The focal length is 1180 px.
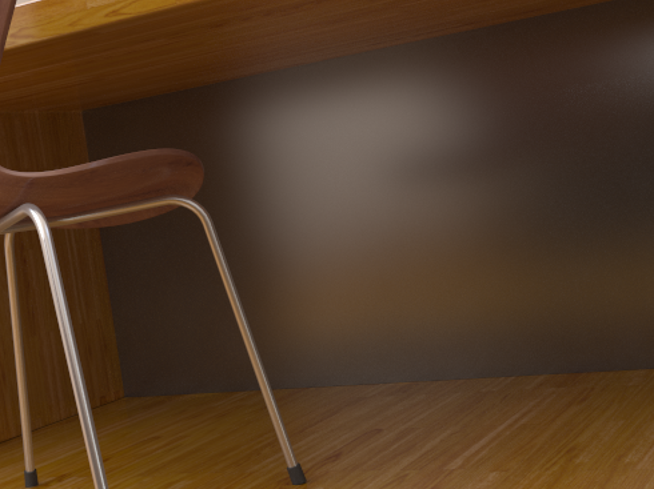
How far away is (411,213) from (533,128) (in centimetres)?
24

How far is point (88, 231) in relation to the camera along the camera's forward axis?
221 centimetres

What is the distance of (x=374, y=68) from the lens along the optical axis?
1.97m

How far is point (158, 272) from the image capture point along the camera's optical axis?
219cm

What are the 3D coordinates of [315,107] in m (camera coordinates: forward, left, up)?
(2.02, 0.02, 0.23)

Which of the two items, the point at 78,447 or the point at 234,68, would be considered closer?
the point at 78,447

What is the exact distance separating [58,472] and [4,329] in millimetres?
414

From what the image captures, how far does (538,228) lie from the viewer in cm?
188

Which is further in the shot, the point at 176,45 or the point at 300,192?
the point at 300,192

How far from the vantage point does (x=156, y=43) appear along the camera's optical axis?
152 cm

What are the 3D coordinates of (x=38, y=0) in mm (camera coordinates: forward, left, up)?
(1361, 336, 284)

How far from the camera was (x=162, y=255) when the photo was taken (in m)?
2.19

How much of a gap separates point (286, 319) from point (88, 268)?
1.31 ft

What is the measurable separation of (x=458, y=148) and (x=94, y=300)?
75cm

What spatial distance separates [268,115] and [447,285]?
0.43 meters

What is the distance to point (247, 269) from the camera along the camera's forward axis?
2.11 m

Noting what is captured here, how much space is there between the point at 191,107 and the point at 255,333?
42cm

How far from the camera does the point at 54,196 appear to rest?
1.16m

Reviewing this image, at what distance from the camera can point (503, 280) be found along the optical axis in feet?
6.28

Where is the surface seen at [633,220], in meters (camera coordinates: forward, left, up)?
(1.82, -0.46, 0.04)

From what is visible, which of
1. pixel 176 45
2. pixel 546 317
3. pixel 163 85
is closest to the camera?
pixel 176 45

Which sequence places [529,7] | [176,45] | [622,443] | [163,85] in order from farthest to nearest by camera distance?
[163,85] → [529,7] → [176,45] → [622,443]

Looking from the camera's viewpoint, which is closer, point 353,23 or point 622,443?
point 622,443
